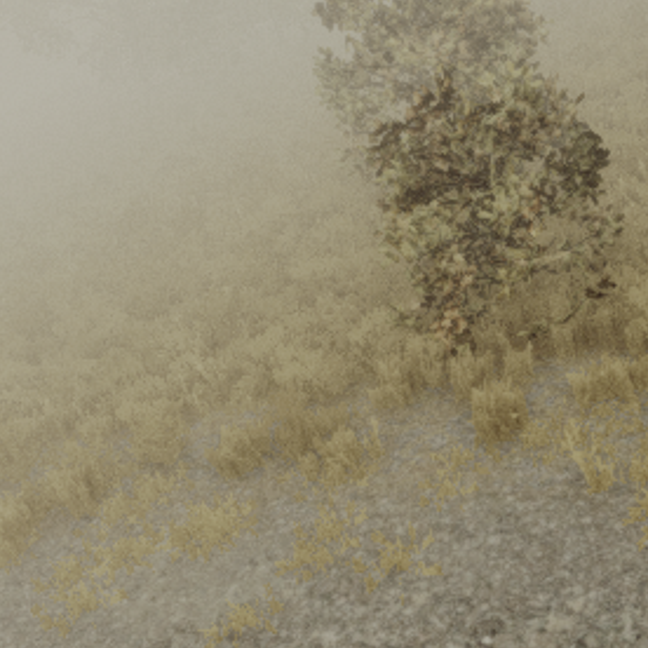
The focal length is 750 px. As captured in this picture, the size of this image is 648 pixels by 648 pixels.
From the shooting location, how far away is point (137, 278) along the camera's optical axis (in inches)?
481

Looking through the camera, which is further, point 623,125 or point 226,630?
point 623,125

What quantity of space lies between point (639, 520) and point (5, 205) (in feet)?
73.7

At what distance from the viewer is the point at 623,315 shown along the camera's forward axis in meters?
6.73

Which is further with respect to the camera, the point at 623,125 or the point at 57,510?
the point at 623,125

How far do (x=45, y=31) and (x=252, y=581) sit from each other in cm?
3196

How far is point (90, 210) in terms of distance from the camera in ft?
58.6

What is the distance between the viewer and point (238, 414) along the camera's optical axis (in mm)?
7810

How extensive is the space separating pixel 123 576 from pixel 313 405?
2.49 m

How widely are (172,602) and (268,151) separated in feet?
48.0

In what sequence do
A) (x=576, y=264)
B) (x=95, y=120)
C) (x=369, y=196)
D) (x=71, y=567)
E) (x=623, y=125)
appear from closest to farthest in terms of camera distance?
(x=71, y=567), (x=576, y=264), (x=623, y=125), (x=369, y=196), (x=95, y=120)

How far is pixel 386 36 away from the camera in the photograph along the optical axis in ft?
37.2

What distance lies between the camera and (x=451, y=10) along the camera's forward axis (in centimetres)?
961

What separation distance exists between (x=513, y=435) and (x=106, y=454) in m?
3.93

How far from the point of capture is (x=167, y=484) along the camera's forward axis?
22.5 ft

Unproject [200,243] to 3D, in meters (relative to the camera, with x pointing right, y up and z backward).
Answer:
(-2.03, 1.28, -12.88)

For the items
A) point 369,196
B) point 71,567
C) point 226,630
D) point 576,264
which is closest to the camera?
point 226,630

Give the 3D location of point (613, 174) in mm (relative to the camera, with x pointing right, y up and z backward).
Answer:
(3771, 1883, -9767)

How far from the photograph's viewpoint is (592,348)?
270 inches

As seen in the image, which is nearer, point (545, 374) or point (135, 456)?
point (545, 374)

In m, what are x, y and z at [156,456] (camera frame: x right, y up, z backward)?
(-1.60, -1.31, -7.21)

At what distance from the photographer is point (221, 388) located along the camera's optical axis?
8.68 meters
